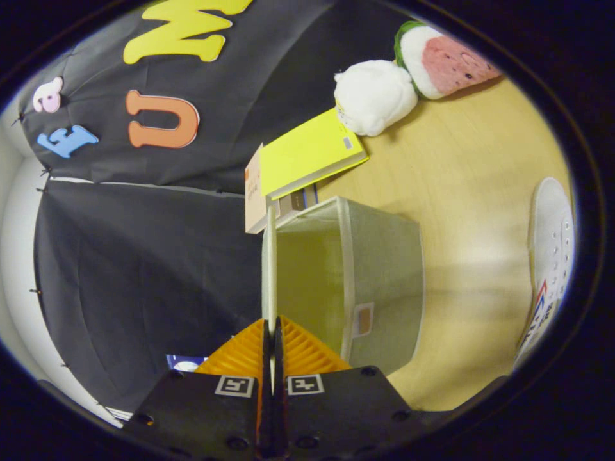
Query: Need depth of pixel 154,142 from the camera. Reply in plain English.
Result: Close to 557 millimetres.
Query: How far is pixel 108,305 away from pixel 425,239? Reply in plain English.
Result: It comes to 1168 millimetres.
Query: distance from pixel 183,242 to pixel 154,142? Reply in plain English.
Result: Close to 533 millimetres.
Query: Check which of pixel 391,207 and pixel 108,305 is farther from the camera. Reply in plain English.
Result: Pixel 108,305 is the more distant one.
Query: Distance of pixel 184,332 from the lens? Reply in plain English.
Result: It's 719 millimetres away.
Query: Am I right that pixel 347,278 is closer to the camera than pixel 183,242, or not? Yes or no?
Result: Yes.
